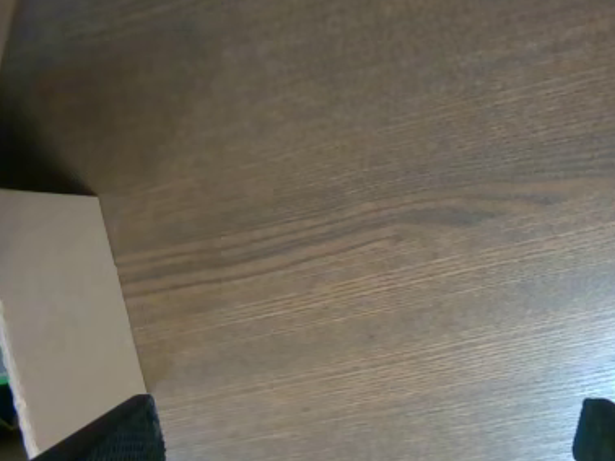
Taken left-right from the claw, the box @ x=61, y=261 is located 6.9 in left.
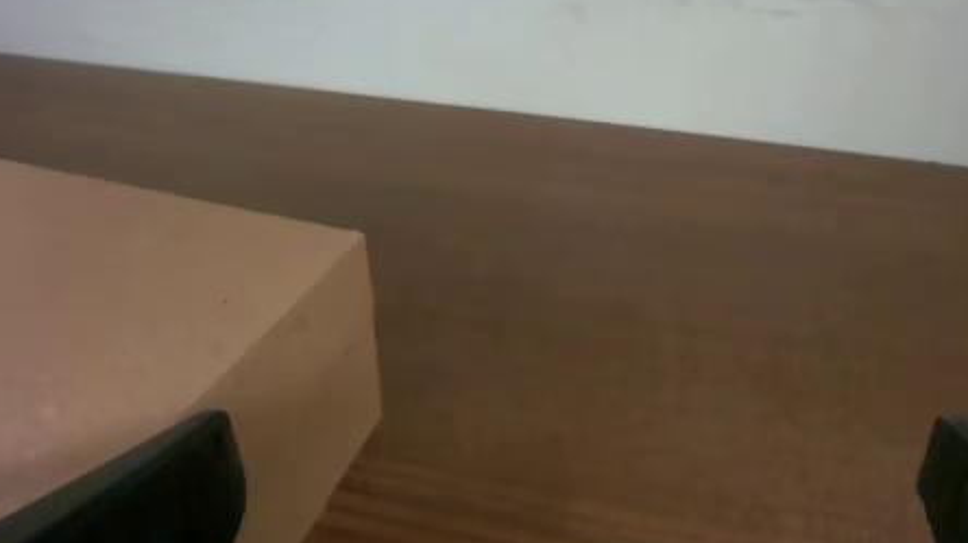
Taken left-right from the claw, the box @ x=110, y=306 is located 5.9 in left.
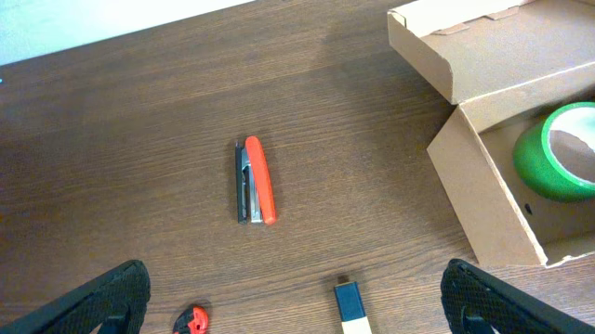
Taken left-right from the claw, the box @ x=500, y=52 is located 7.8 in right.
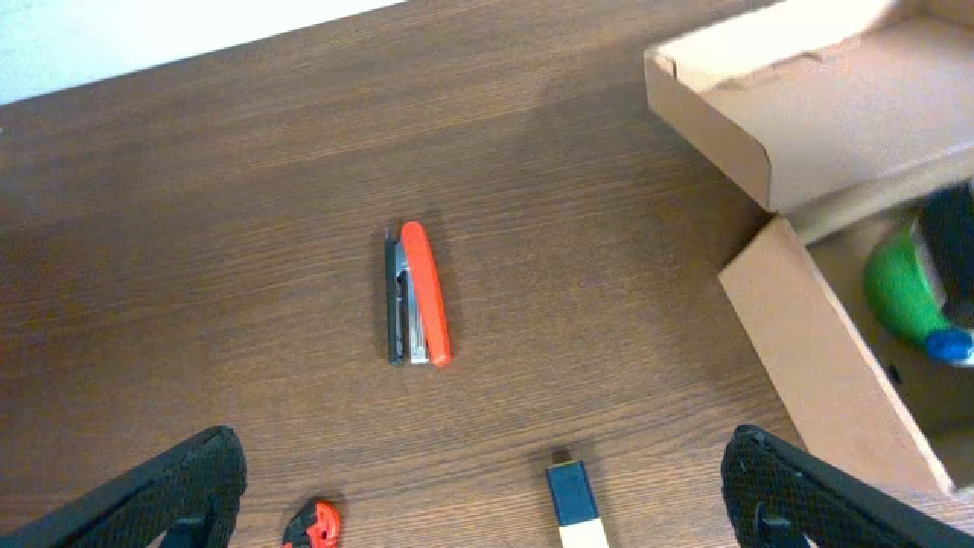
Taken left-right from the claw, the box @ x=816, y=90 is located 8.0 in right.
